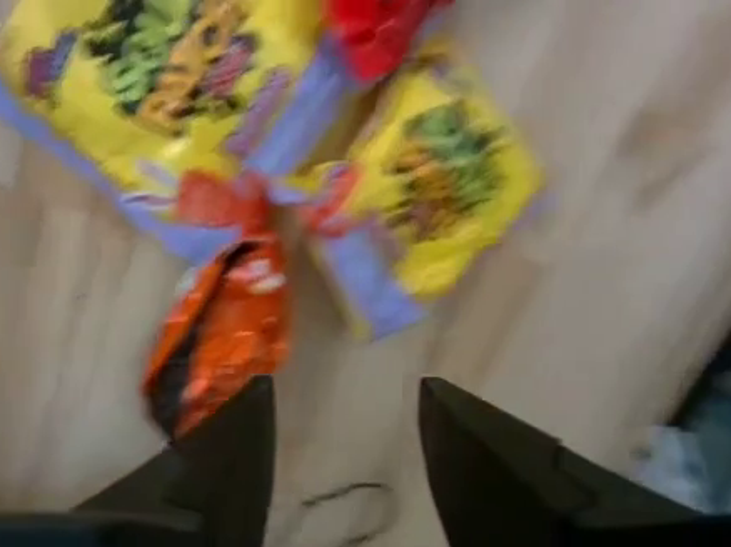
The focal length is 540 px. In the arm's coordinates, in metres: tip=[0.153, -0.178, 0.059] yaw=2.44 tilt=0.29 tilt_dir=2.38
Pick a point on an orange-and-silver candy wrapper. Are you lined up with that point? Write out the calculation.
Orange-and-silver candy wrapper: pixel (222, 341)
Where the gripper would land: (282, 307)
Error right in the picture ≈ -0.018 m
Error up in the picture ≈ -0.008 m
Picture right, in the arm's axes = (cos(yaw), sin(yaw)) = (cos(2.44), sin(2.44)) = (-0.764, 0.645)
Picture up, in the arm's axes = (-sin(yaw), cos(yaw)) = (-0.645, -0.764)
Move = error right × picture right + error up × picture up = -0.018 × (-0.764, 0.645) + (-0.008) × (-0.645, -0.764) = (0.019, -0.005) m
New position = tip + move = (0.153, -0.178) + (0.019, -0.005) = (0.172, -0.183) m
Distance to move = √(0.019² + (-0.005)²) = 0.01965 m
Lined up (within 0.02 m)? 0.01965 < 0.02, so yes
